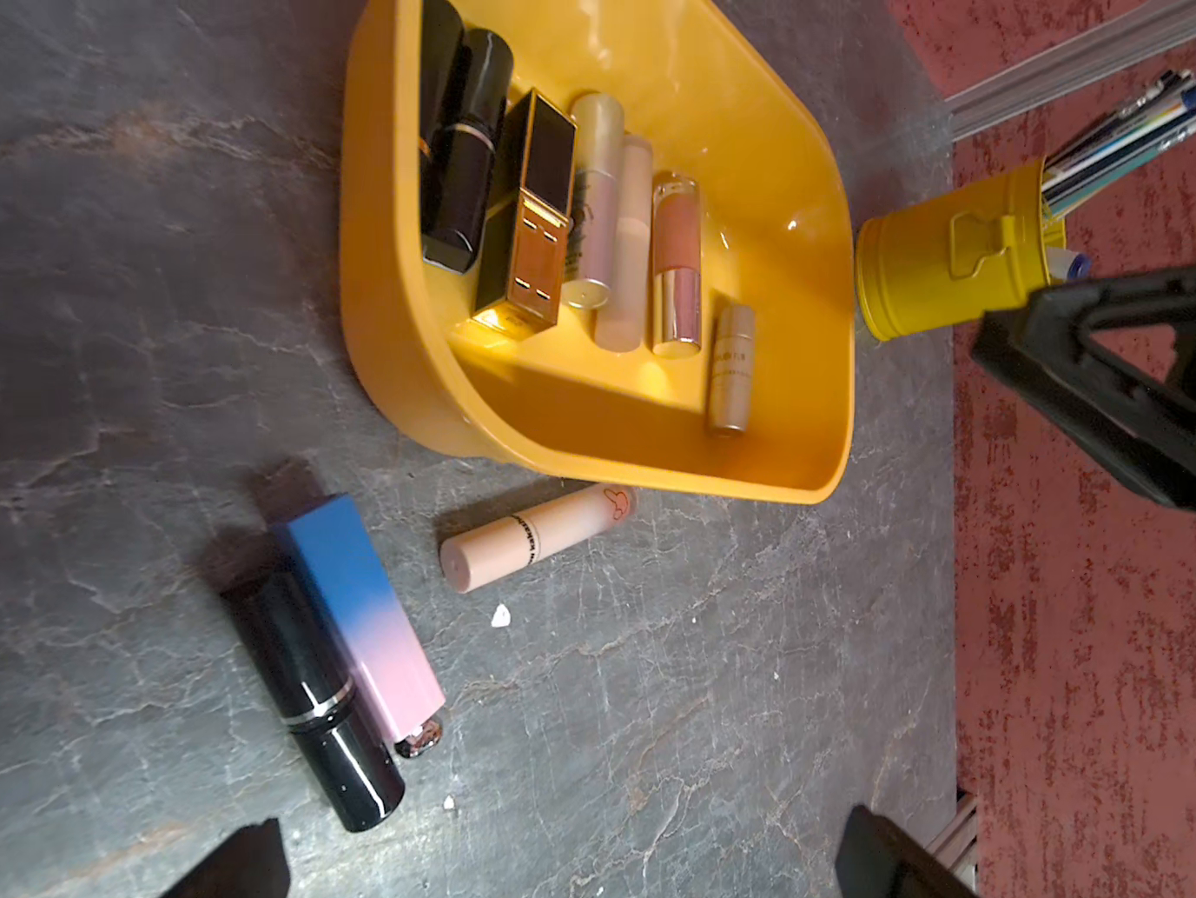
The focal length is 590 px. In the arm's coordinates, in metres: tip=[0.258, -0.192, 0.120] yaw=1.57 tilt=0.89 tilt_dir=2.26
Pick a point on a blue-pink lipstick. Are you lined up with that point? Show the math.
Blue-pink lipstick: at (359, 614)
Spot straight below the gripper: (335, 725)
Offset right in the image ≈ 0.006 m
Offset up in the image ≈ 0.028 m
Image right, in the arm's axes = (cos(yaw), sin(yaw)) = (cos(1.57), sin(1.57)) = (0.001, 1.000)
Image up, in the arm's axes = (-sin(yaw), cos(yaw)) = (-1.000, 0.001)
Move = offset right × image right + offset up × image up = 0.006 × (0.001, 1.000) + 0.028 × (-1.000, 0.001) = (-0.028, 0.006) m
New position = tip + move = (0.258, -0.192) + (-0.028, 0.006) = (0.230, -0.186) m
Length of the move = √((-0.028)² + 0.006²) = 0.029 m
Lined up (within 0.02 m)? 0.029 ≥ 0.02, so no
